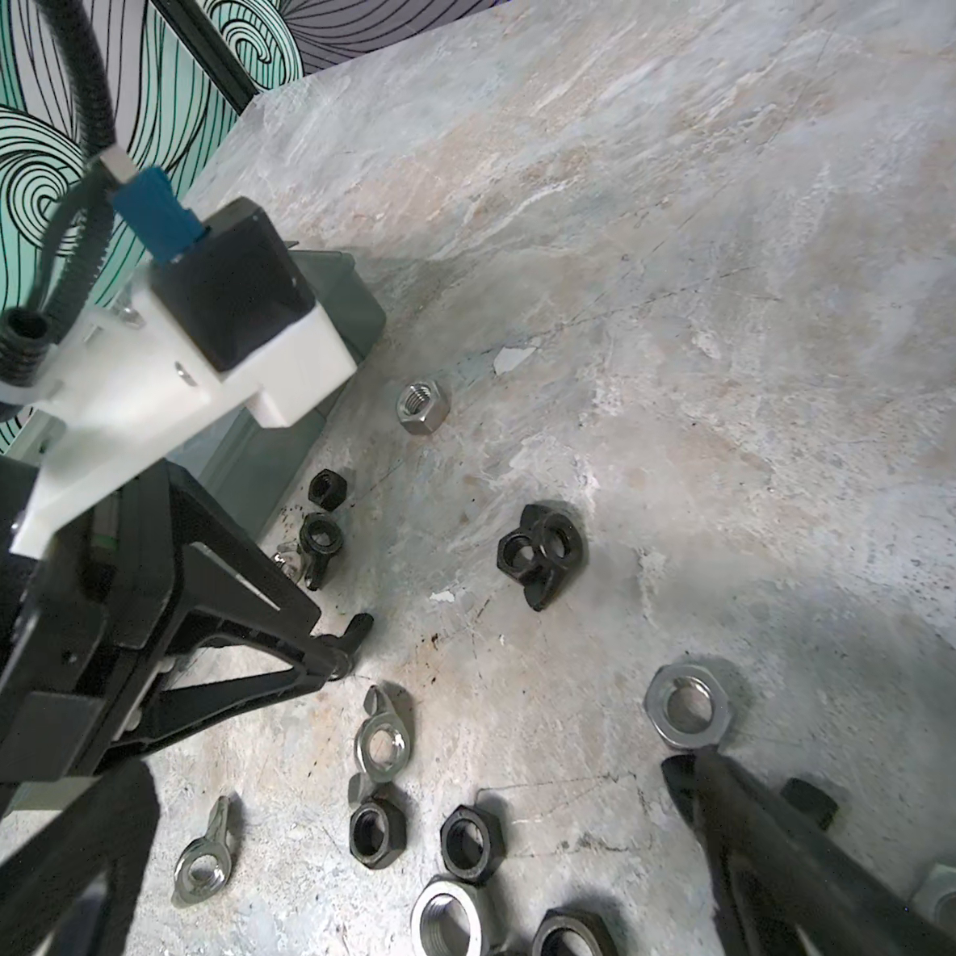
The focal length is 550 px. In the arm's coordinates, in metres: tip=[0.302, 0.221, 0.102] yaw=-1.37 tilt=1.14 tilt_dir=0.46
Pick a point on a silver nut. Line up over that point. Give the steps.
Silver nut: at (421, 401)
Where the gripper would land: (572, 825)
Gap right in the picture ≈ -0.045 m
Gap up in the picture ≈ 0.174 m
Picture right, in the arm's axes = (cos(yaw), sin(yaw)) = (cos(-1.37), sin(-1.37)) = (0.199, -0.980)
Picture up, in the arm's axes = (-sin(yaw), cos(yaw)) = (0.980, 0.199)
Move = gap right · picture right + gap up · picture up = -0.045 · (0.199, -0.980) + 0.174 · (0.980, 0.199) = (0.162, 0.079) m
Goal = tip + move = (0.302, 0.221) + (0.162, 0.079) = (0.464, 0.300) m
Distance to move = √(0.162² + 0.079²) = 0.180 m
Already lined up (within 0.02 m)? 0.180 ≥ 0.02, so no
